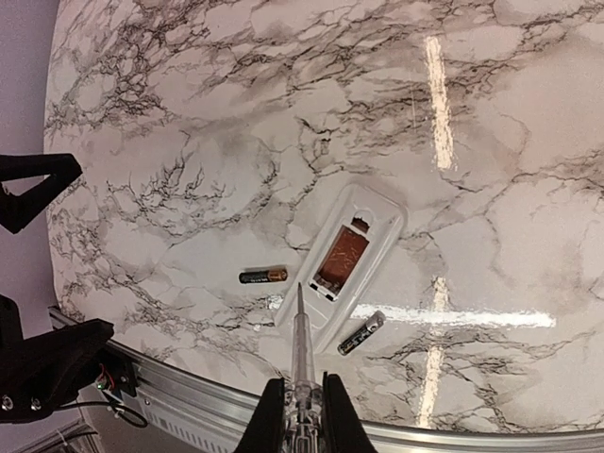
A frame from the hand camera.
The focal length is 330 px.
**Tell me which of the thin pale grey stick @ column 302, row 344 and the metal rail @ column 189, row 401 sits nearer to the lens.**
the thin pale grey stick

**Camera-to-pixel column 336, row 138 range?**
approximately 9.0in

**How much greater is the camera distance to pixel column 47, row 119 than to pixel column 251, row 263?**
approximately 7.0in

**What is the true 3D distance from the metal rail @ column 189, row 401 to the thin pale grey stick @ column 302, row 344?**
approximately 12.6in

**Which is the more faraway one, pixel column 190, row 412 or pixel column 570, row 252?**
pixel column 190, row 412

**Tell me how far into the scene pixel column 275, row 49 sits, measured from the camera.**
approximately 9.5in

